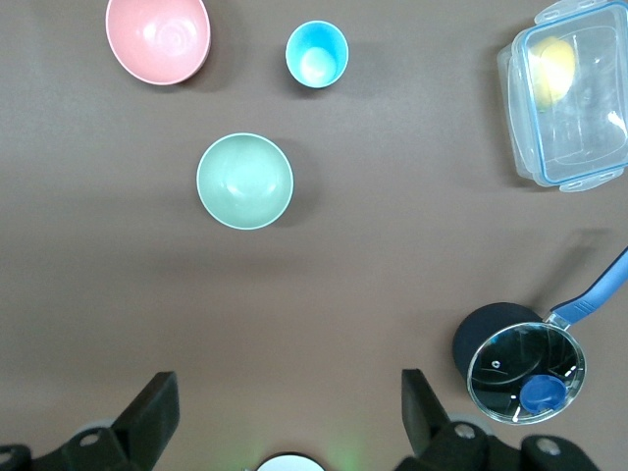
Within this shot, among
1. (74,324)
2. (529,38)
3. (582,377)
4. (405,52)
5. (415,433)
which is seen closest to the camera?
(415,433)

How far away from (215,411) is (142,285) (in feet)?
0.876

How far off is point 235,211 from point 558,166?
45.6 centimetres

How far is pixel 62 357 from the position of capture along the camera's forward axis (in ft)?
2.196

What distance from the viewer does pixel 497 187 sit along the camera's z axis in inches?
22.59

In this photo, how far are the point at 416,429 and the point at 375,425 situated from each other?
2.065 ft

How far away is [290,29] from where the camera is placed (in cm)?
52.9

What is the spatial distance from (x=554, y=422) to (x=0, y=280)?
99.5 cm

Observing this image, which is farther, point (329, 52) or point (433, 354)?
point (433, 354)

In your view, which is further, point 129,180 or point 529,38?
point 129,180

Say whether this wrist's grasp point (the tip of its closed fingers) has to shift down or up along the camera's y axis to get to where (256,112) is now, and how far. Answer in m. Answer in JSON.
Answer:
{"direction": "up", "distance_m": 0.243}

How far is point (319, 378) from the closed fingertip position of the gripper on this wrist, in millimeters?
535

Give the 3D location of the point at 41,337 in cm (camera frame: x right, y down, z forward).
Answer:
(-48.3, 17.6, 66.0)

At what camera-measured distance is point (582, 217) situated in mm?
581

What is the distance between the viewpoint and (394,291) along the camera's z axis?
0.621 m

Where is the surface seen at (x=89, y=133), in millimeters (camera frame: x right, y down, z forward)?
(-344, -157, 571)

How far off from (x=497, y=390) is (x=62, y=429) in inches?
30.95

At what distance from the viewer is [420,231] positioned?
59.4 centimetres

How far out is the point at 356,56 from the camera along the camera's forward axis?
0.535 metres

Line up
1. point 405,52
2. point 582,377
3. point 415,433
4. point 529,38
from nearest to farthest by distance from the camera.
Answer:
1. point 415,433
2. point 529,38
3. point 405,52
4. point 582,377

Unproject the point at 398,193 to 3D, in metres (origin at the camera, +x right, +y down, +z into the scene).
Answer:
(0.126, -0.066, 0.581)

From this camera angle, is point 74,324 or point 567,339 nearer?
point 567,339

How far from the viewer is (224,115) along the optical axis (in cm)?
56.1

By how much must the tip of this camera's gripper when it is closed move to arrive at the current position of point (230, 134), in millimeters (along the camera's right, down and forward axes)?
(-106, -198, 349)

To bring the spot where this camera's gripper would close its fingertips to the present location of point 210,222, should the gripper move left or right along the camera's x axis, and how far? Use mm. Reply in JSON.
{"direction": "left", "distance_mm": 157}

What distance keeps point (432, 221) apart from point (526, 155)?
15.7cm

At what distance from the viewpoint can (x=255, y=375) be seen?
0.666m
